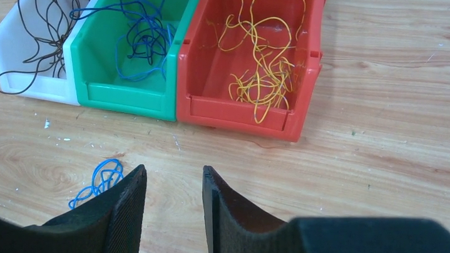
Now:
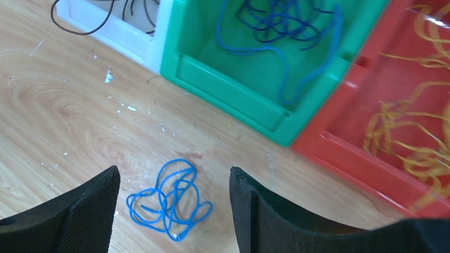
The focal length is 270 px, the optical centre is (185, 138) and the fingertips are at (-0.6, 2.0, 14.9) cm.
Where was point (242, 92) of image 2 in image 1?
[132, 92]
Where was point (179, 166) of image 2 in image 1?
[109, 166]
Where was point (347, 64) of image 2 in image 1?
[178, 46]
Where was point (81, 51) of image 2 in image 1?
[24, 113]
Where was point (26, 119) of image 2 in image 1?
out of view
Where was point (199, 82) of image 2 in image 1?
[104, 97]
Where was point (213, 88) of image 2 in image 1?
[114, 97]
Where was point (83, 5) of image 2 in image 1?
[18, 76]
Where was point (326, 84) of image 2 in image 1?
[171, 61]
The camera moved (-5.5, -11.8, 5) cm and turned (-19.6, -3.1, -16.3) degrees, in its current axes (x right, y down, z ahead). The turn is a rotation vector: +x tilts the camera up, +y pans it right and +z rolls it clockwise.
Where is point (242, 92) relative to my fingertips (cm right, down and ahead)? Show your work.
In image 1: (132, 92)
Lens distortion: small
Without the rotation = (132, 92) rotated by (19.6, 3.1, 16.3) degrees = (172, -25)
Parallax in y = -25 − 92 = -117 px
Pixels from centre = -25 − 138 = -163 px
Depth = (focal length × move down − pixels from centre × move ahead) / parallax = (270 × (-11.8) − (-163) × 5) / (-117) = (-3186 − (-815)) / (-117) = -2371 / (-117) = 20.3 cm
Right of the camera = (x − centre x) × depth / focal length = (242 − 185) × 20.3 / 270 = 4.3 cm
Down from the camera = (y − centre y) × depth / focal length = (92 − 138) × 20.3 / 270 = -3.5 cm
Offset = (right, down, depth) − fingertips = (4.3, -3.5, 20.3) − (-0.6, 2.0, 14.9) = (4.9, -5.5, 5.4) cm
Between the fingers? no
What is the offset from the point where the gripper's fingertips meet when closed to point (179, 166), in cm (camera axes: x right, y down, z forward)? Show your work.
In image 1: (109, 166)
Lens distortion: small
Without the rotation = (109, 166) rotated by (19.6, 3.1, 16.3) degrees = (130, 52)
Parallax in y = 52 − 166 = -114 px
Pixels from centre = 52 − 138 = -86 px
Depth = (focal length × move down − pixels from centre × move ahead) / parallax = (270 × (-11.8) − (-86) × 5) / (-114) = (-3186 − (-430)) / (-114) = -2756 / (-114) = 24.2 cm
Right of the camera = (x − centre x) × depth / focal length = (179 − 185) × 24.2 / 270 = -0.5 cm
Down from the camera = (y − centre y) × depth / focal length = (166 − 138) × 24.2 / 270 = 2.5 cm
Offset = (right, down, depth) − fingertips = (-0.5, 2.5, 24.2) − (-0.6, 2.0, 14.9) = (0.1, 0.5, 9.3) cm
Between the fingers? no
